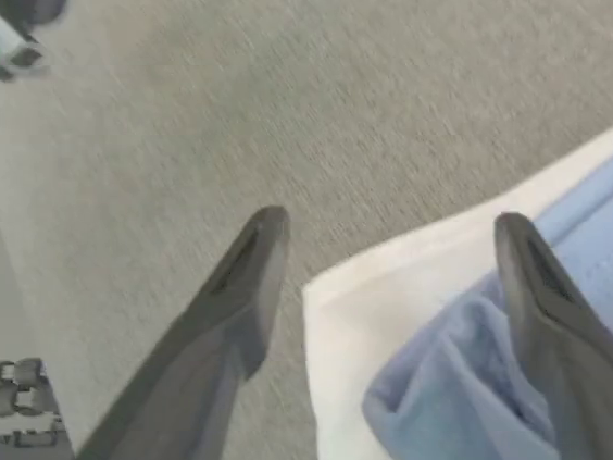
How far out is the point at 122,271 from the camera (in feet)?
0.701

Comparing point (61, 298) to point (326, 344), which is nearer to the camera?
point (326, 344)

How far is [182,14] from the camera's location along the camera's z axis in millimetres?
238

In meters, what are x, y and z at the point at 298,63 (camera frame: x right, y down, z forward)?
(-0.003, -0.065, 0.206)

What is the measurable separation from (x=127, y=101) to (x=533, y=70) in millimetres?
167

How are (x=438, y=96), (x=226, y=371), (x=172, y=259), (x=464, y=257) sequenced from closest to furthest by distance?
1. (x=226, y=371)
2. (x=464, y=257)
3. (x=438, y=96)
4. (x=172, y=259)

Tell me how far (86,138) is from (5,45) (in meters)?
0.117

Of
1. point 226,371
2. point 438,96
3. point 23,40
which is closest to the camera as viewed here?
point 226,371

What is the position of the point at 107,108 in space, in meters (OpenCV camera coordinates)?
(-0.087, -0.054, 0.242)

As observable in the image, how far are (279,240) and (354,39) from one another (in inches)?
4.86

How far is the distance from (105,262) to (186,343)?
15.0 cm

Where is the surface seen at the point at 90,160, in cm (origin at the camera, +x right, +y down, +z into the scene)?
(-9.1, -3.0, 23.7)

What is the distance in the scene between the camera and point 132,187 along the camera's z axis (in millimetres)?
222

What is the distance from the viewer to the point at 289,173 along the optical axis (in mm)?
194

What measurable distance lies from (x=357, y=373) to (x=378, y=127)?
0.270 ft

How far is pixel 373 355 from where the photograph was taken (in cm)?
16.1

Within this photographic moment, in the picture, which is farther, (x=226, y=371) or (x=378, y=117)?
(x=378, y=117)

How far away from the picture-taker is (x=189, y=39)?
232mm

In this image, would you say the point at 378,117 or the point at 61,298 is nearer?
the point at 378,117

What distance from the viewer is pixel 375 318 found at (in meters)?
0.164

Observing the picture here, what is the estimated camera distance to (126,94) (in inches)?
9.41

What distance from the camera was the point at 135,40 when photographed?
0.806 ft

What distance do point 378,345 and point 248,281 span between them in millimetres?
79
